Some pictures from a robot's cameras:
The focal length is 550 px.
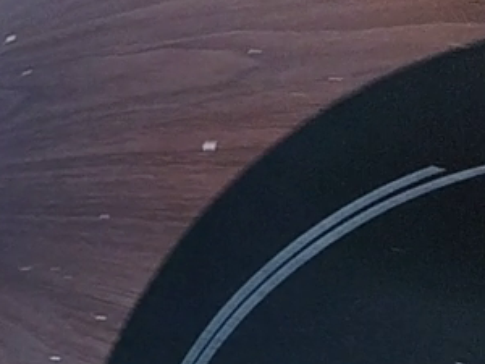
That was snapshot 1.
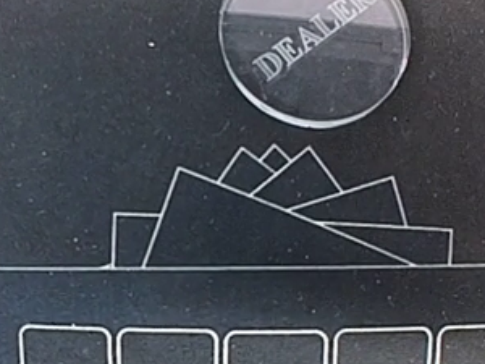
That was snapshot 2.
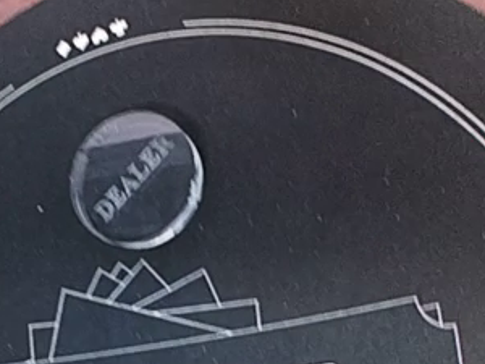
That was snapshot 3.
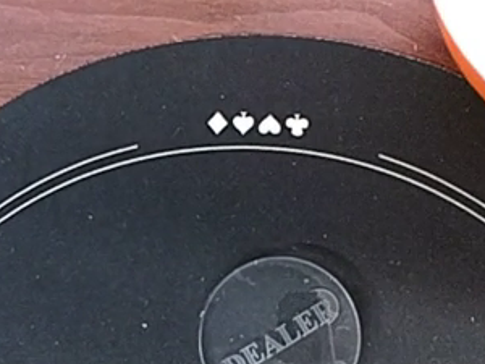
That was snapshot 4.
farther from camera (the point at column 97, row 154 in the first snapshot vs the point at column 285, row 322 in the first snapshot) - the point at column 97, row 154 in the first snapshot
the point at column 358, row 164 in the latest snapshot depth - 21.7cm
